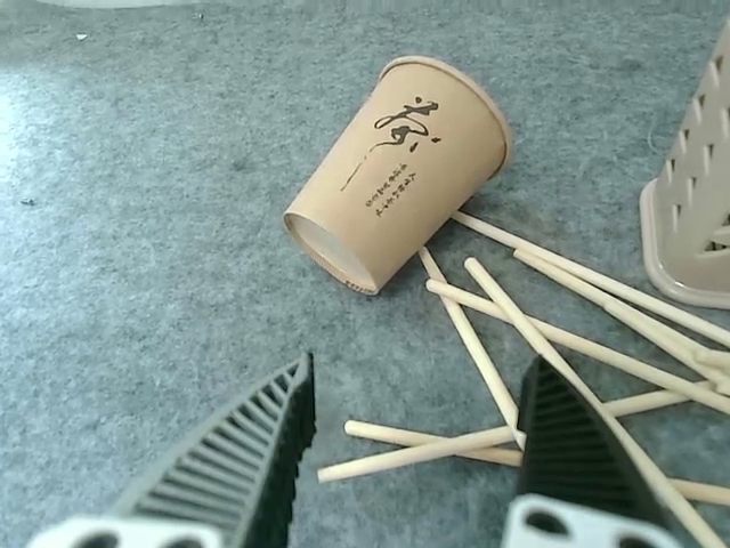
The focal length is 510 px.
Q1. So how far away from us is the cup seen at column 399, row 171 in this picture? In cm, please. A rough figure will do. Format: JSON
A1. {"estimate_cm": 19}

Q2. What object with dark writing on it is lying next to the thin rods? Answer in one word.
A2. Cup

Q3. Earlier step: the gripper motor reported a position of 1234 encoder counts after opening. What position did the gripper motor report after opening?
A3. 1234 encoder counts

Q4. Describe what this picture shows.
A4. A tan paper cup lies on its side on a grey-blue fuzzy surface near scattered pale wooden sticks and a beige container with holes, with two dark ribbed gripper fingers in the foreground.

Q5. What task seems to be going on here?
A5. The gripper seems to be picking up or tidying the scattered wooden sticks.

